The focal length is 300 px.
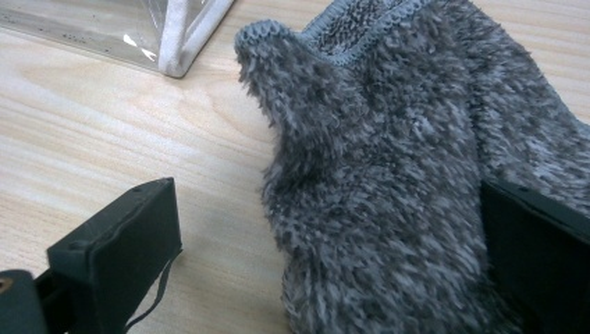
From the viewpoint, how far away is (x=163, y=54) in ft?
0.42

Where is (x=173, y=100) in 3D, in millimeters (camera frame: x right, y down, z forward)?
(-52, -28, 130)

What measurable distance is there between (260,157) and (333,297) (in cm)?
6.4

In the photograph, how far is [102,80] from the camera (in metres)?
0.14

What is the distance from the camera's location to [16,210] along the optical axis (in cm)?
10.5

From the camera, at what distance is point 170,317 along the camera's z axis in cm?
8.9

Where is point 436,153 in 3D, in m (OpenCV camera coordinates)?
(0.037, -0.003, 0.079)

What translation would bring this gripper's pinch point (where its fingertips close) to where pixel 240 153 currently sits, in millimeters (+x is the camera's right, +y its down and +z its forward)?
(-30, -12, 4)

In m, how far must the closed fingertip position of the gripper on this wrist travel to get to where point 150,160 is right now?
0.06

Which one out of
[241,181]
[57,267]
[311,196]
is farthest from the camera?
[241,181]

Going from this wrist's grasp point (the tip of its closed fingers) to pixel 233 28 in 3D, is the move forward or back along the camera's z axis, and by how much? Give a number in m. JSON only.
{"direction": "forward", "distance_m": 0.041}

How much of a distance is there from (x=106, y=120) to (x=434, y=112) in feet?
0.41

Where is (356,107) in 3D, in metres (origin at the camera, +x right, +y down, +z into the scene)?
(0.019, -0.018, 0.093)

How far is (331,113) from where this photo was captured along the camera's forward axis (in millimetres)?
86

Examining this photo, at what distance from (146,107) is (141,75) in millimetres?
20

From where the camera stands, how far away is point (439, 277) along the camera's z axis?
0.206 feet

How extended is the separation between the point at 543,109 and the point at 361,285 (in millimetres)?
85

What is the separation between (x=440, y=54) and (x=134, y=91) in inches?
4.77

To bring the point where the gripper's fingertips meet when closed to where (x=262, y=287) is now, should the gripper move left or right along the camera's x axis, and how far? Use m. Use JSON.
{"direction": "left", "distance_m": 0.019}

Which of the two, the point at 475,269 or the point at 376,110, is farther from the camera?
the point at 376,110

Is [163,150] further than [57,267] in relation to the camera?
Yes

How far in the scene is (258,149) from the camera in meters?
0.12

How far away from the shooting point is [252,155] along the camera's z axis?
0.12 metres

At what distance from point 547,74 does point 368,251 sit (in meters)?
0.14

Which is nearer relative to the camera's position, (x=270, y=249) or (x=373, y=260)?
(x=373, y=260)

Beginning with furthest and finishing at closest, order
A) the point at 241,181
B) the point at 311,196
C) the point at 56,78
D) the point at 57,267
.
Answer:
the point at 56,78, the point at 241,181, the point at 311,196, the point at 57,267

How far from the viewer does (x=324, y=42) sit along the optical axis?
9.9 cm
